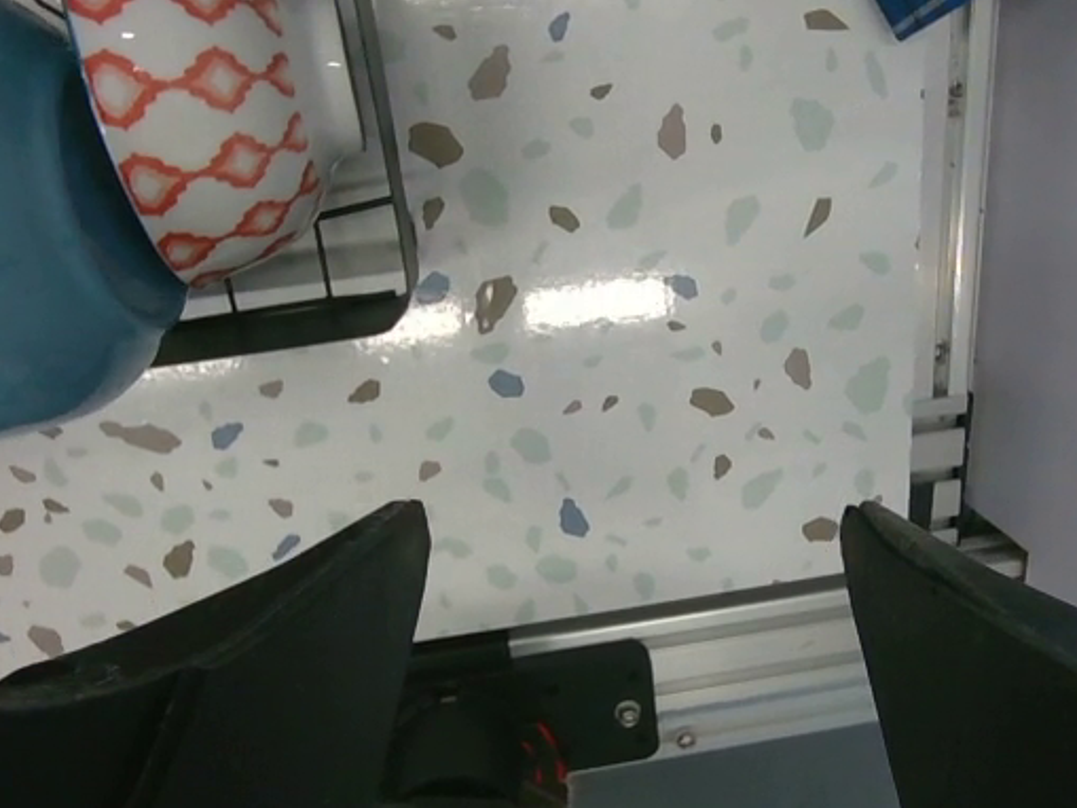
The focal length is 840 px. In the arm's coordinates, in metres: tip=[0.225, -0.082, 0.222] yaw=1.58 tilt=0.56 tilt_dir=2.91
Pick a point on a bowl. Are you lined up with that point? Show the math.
Bowl: at (214, 64)
Where the gripper would land: (559, 286)
Gap right in the picture ≈ -0.090 m
Gap up in the picture ≈ 0.080 m
Picture right, in the arm's axes = (cos(yaw), sin(yaw)) = (cos(1.58), sin(1.58)) = (-0.009, 1.000)
Picture up, in the arm's axes = (-sin(yaw), cos(yaw)) = (-1.000, -0.009)
Move = gap right * picture right + gap up * picture up = -0.090 * (-0.009, 1.000) + 0.080 * (-1.000, -0.009) = (-0.079, -0.091) m
New position = tip + move = (0.225, -0.082) + (-0.079, -0.091) = (0.146, -0.173) m
Distance to move = sqrt((-0.079)^2 + (-0.091)^2) = 0.121 m
Lined up (within 0.02 m)? 0.121 >= 0.02, so no
